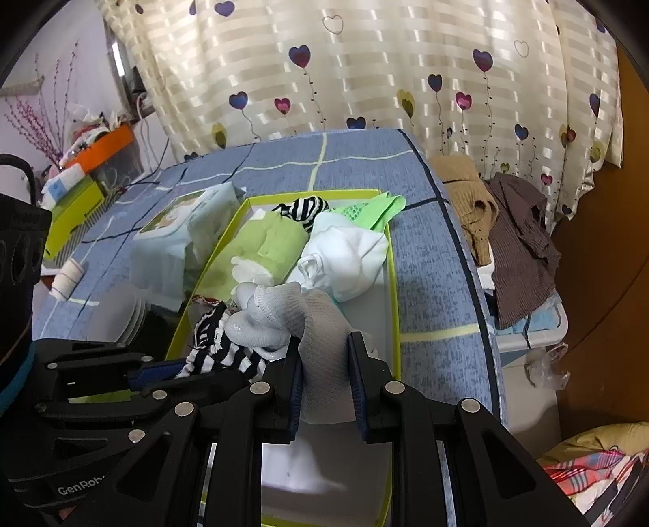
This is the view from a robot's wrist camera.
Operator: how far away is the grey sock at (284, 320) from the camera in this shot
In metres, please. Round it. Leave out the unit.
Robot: 0.11
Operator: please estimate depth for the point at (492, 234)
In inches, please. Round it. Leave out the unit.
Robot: 19
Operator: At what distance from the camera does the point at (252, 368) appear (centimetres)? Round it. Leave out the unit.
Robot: 13
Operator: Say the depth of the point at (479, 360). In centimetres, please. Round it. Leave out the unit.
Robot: 14
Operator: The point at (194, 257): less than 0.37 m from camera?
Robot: yes
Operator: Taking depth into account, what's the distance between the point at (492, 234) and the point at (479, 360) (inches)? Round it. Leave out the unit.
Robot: 19
